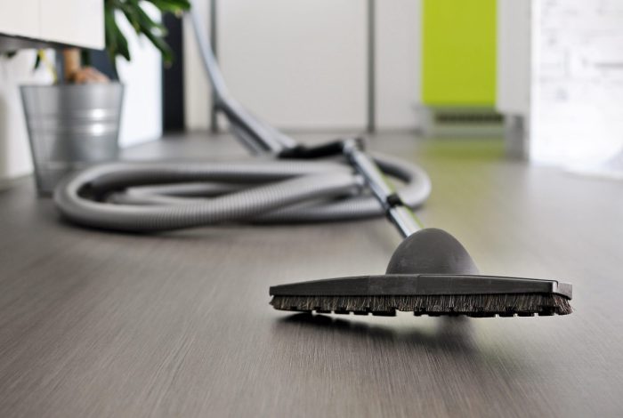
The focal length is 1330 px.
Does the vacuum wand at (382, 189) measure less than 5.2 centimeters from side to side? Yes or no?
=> yes
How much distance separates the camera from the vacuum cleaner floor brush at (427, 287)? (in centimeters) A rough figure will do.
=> ~142 centimeters
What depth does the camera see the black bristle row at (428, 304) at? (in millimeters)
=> ~1421 millimeters
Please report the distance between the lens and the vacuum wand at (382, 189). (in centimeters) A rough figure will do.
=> ~192 centimeters
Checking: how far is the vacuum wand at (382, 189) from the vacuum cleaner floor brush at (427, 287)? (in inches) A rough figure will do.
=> ~20 inches
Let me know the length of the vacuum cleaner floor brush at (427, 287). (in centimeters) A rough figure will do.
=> ~32 centimeters
